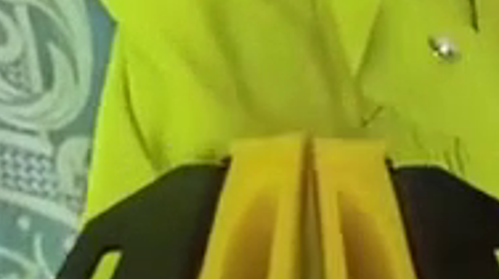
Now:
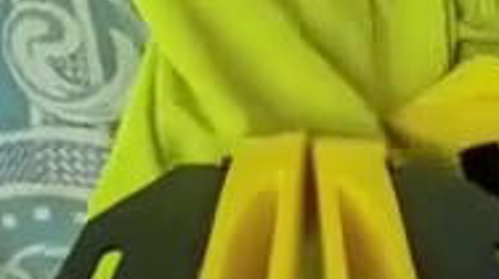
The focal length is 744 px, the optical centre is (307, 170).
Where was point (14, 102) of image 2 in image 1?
out of view
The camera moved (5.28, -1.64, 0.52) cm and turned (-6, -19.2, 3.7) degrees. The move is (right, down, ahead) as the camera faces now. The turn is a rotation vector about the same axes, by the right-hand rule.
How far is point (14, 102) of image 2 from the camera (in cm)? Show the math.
Match in image 1: out of view, so can't triangulate
Depth: about 19.5 cm
